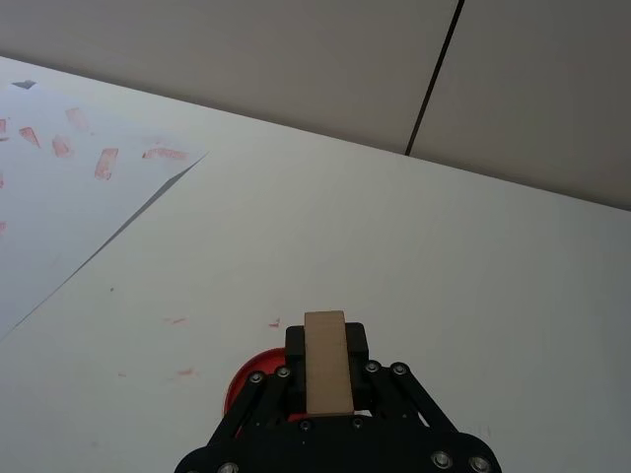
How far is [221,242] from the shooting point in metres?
0.290

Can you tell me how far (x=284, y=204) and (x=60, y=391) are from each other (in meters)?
0.195

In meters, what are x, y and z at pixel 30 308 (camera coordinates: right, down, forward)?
(-0.178, 0.045, 0.238)

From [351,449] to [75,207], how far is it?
0.916 feet

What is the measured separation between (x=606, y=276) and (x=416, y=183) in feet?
0.584

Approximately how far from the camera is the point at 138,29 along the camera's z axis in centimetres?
38.4

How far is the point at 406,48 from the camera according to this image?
35.3 centimetres

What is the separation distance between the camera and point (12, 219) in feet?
0.901

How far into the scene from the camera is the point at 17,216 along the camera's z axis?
10.91 inches

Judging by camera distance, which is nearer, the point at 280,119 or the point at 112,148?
the point at 112,148

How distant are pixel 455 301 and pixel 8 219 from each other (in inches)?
12.96

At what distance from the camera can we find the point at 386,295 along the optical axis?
11.09 inches

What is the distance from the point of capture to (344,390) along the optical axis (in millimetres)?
138

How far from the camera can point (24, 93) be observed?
370 millimetres

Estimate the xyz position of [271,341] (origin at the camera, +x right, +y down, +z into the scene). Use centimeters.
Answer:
(-3.0, 6.7, 24.9)

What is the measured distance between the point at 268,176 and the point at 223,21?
0.161 metres

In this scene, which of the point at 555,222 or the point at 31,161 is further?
the point at 555,222

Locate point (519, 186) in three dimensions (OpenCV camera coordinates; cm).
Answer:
(19.9, -4.9, 38.0)

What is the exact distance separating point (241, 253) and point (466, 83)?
0.263m

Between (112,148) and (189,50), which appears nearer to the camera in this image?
(112,148)

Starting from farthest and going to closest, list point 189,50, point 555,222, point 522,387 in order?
point 189,50
point 555,222
point 522,387

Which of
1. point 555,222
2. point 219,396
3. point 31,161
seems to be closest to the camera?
point 219,396

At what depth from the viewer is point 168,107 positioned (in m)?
0.387
